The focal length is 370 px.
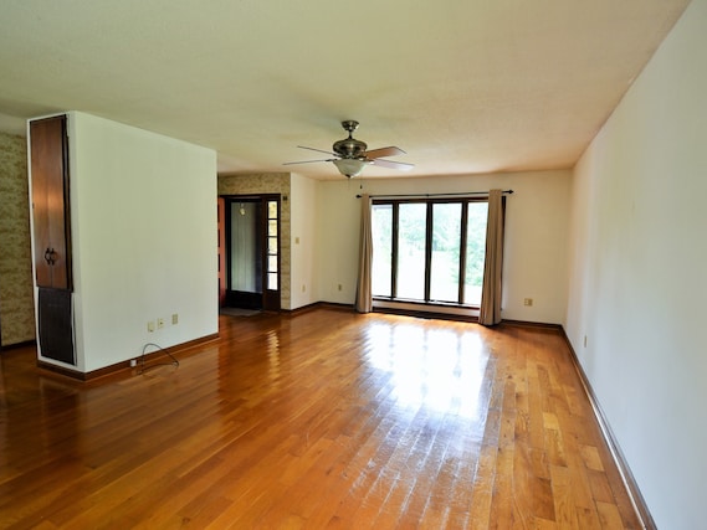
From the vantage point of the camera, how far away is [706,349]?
4.23 feet

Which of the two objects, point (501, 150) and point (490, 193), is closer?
point (501, 150)

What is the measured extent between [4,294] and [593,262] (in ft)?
20.7

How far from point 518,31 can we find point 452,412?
103 inches

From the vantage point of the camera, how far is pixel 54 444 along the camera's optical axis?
2.50 metres

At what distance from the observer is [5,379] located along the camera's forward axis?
3.60m

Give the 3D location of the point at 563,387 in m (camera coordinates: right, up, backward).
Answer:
(1.99, -1.16, -3.40)

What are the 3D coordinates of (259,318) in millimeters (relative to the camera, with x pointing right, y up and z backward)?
(-1550, -886, -6168)

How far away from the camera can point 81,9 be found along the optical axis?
5.75 feet

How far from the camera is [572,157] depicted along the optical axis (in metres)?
4.52

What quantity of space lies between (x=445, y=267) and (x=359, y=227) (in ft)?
5.69

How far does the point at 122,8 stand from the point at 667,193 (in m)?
2.68

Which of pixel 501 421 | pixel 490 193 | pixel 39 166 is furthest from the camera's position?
pixel 490 193

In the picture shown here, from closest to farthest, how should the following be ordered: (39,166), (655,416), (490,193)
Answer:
(655,416)
(39,166)
(490,193)

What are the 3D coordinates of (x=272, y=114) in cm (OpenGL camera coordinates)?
(-68, 127, -315)

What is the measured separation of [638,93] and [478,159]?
257 cm

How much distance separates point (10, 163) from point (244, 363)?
11.6ft

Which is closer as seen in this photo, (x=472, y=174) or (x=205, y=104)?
(x=205, y=104)

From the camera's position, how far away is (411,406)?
3061mm

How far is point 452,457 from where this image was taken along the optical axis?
2.34m

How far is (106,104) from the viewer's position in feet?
10.1

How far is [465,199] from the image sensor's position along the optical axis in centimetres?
596

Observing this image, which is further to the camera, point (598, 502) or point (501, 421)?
point (501, 421)
